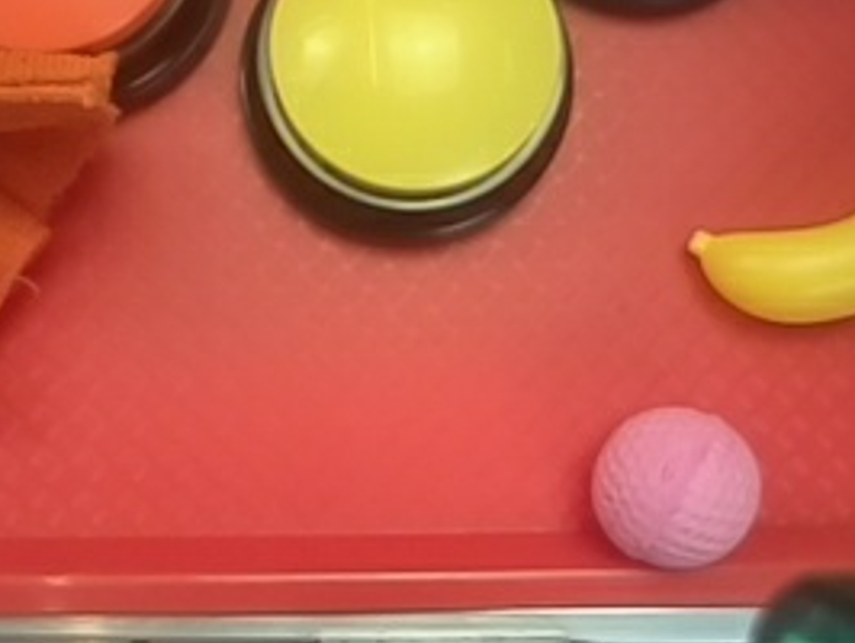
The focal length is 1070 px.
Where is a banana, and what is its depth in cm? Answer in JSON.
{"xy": [853, 236], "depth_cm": 27.6}
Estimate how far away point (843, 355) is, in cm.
29.1
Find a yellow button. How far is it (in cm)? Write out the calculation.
Location: (409, 62)
Edge pixels: (265, 53), (564, 53)
Size in the image = 564 - 265 = 299 px
Actual size ~ 7.4 cm
Depth = focal length * actual size / size in the image = 1070 * 7.4 / 299 = 26.5 cm
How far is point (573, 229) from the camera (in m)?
0.292
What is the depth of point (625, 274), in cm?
29.1
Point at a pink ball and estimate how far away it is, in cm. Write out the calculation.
Location: (676, 487)
Edge pixels: (594, 476), (760, 500)
Size in the image = sqrt((760 - 594)**2 + (500 - 476)**2) = 168 px
Actual size ~ 4.1 cm
Depth = focal length * actual size / size in the image = 1070 * 4.1 / 168 = 26.1 cm
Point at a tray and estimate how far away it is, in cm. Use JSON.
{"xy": [342, 516], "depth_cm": 29.0}
